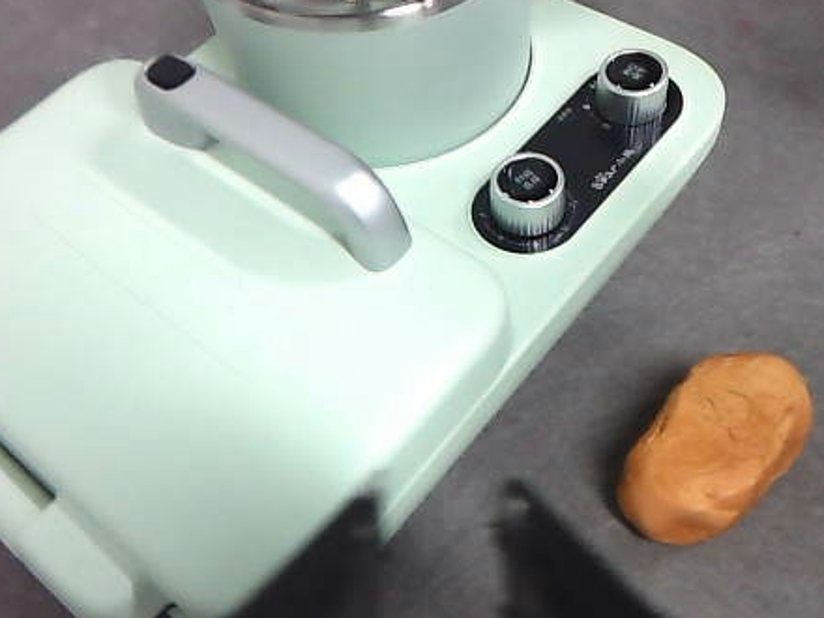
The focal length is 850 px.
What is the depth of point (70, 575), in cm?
28.8
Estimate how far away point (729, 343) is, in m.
0.403
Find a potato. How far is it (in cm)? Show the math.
Location: (718, 444)
Edges: (637, 532), (789, 364)
Apparent size = sqrt((789 - 637)^2 + (532 - 364)^2) = 227 px
Physical size: about 9.0 cm
Distance = focal length * physical size / apparent size = 850 * 9.0 / 227 = 33.7 cm
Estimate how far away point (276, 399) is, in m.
0.308
